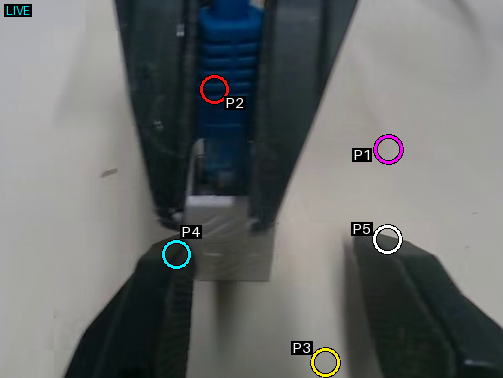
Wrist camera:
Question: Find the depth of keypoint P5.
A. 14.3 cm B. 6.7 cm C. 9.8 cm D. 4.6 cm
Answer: C

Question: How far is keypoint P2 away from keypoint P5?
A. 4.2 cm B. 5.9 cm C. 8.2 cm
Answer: B

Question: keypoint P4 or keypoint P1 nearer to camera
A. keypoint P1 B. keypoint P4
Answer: B

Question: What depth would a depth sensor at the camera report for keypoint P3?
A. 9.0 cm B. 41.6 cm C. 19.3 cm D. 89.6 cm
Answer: A

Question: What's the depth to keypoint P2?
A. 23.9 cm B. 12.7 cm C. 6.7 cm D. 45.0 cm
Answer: C

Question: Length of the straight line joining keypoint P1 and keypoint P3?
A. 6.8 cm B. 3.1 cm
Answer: A

